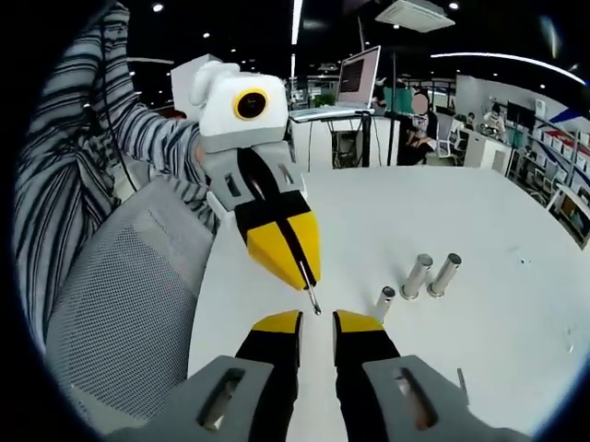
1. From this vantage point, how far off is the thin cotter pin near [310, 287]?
117 millimeters
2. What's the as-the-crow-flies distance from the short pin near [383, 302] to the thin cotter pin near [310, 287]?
93 millimeters
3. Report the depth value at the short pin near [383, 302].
166 millimeters
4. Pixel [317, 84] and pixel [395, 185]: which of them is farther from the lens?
pixel [317, 84]
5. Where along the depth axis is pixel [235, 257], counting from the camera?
302 millimeters
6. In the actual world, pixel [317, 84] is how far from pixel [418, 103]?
3271 millimeters
